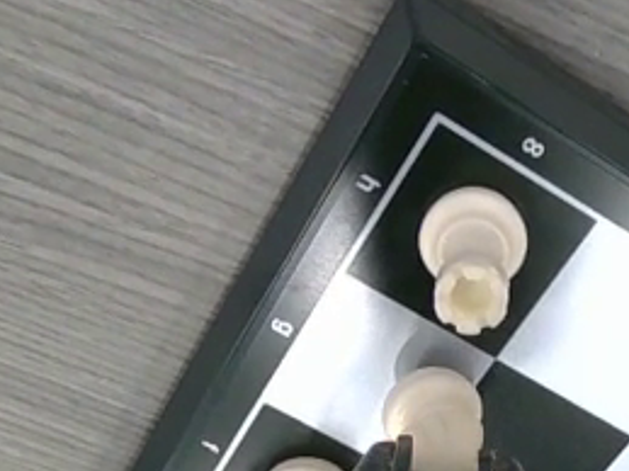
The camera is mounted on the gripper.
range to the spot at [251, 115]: 17.8 cm
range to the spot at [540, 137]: 15.3 cm
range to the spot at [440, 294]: 13.7 cm
